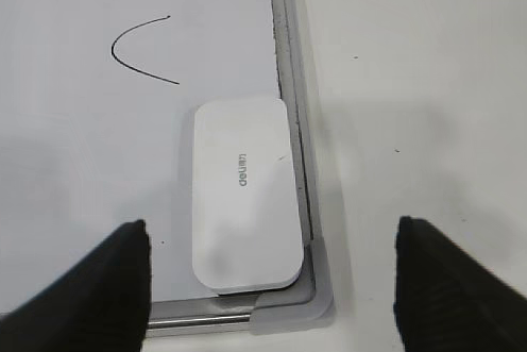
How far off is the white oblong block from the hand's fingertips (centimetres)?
Approx. 19.5 cm
